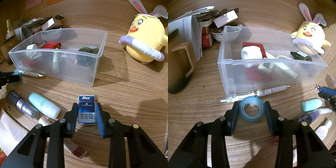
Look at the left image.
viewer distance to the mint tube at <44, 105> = 11.5 cm.
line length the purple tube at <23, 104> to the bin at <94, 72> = 13.5 cm.
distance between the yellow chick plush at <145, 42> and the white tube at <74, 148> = 26.4 cm.
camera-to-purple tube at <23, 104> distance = 10.6 cm.
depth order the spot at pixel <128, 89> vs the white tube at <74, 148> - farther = The spot at pixel <128, 89>.
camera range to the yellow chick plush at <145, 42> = 14.0 cm.
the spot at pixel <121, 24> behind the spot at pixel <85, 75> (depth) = 10.5 cm.
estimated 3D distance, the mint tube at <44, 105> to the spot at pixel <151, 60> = 28.9 cm.
